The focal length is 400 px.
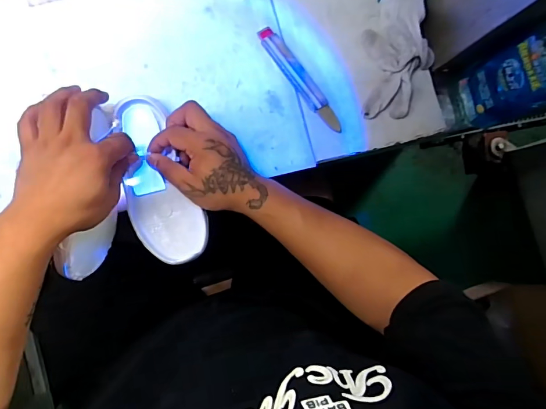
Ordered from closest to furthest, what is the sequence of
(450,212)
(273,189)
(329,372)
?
(329,372) < (273,189) < (450,212)

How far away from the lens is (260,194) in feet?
1.482

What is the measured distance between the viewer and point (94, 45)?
50.4 cm

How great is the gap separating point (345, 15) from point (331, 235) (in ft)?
1.021

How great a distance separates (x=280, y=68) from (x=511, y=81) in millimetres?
281

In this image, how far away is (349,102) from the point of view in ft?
1.770

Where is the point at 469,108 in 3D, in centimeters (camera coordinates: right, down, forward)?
(27.5, -13.4, 56.1)

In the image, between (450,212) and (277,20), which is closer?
(277,20)

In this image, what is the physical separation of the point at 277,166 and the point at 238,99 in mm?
102

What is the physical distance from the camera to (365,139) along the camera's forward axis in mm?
547

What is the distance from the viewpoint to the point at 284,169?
53.1 centimetres

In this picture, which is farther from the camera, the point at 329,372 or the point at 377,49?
the point at 377,49

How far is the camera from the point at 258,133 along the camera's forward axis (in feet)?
1.744

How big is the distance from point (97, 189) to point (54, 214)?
1.74 inches

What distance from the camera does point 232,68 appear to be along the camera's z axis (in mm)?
527

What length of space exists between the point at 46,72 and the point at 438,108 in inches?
20.37

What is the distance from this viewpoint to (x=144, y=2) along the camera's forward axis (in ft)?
1.671

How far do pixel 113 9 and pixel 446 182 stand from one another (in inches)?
45.42

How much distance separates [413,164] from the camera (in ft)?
4.330

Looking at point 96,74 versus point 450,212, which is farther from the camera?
point 450,212

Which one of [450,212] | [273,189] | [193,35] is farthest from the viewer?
[450,212]

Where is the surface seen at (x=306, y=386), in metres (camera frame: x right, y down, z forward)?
(0.023, 0.122, 0.268)

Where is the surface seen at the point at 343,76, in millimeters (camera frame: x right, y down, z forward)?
(96, -174, 543)
